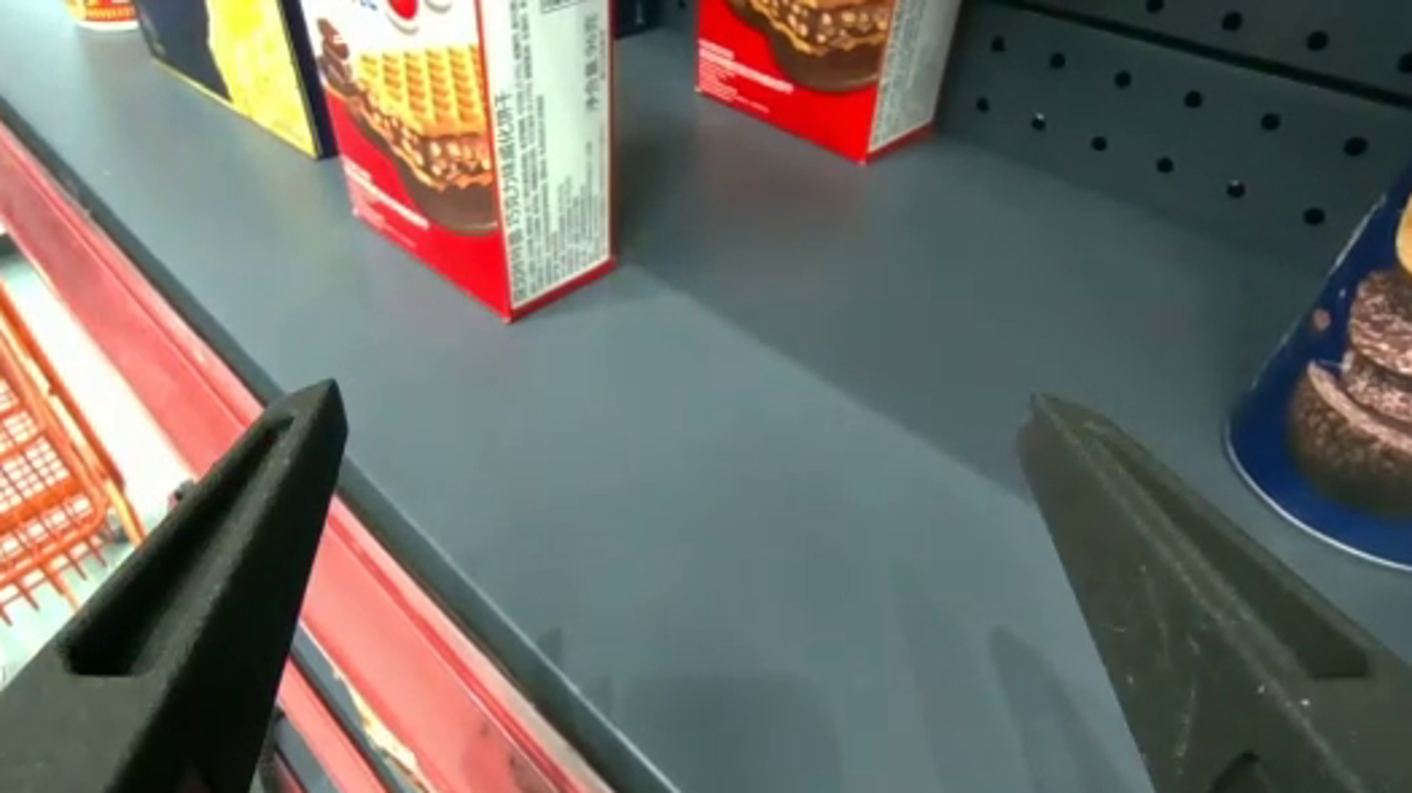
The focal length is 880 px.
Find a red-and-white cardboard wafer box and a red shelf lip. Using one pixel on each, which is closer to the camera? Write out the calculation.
Red-and-white cardboard wafer box: at (824, 25), depth ≈ 37.1 cm
Red shelf lip: at (512, 786), depth ≈ 21.3 cm
Comparison: 21.3 < 37.1
Closer: red shelf lip
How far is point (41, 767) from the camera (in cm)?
6.6
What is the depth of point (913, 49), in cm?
37.3
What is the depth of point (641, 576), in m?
0.227
